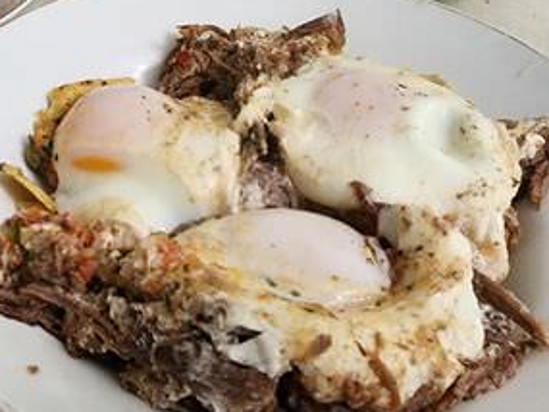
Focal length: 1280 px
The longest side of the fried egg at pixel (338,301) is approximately 105 mm.
